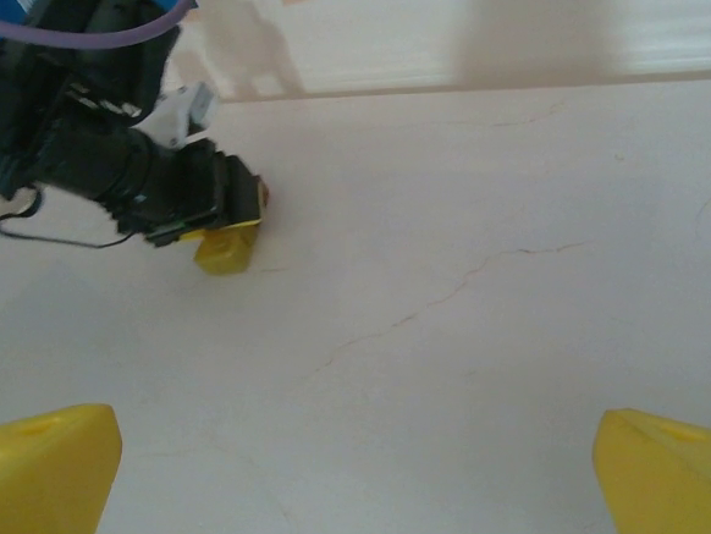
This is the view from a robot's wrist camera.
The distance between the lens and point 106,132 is 28.4 cm.
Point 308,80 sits 62.4 cm from the camera.
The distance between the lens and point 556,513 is 23.2 cm.
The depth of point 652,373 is 26.4 cm.
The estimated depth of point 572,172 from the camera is 39.0 cm.
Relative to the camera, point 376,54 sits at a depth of 55.8 cm.
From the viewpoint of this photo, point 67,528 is 8.1 cm away.
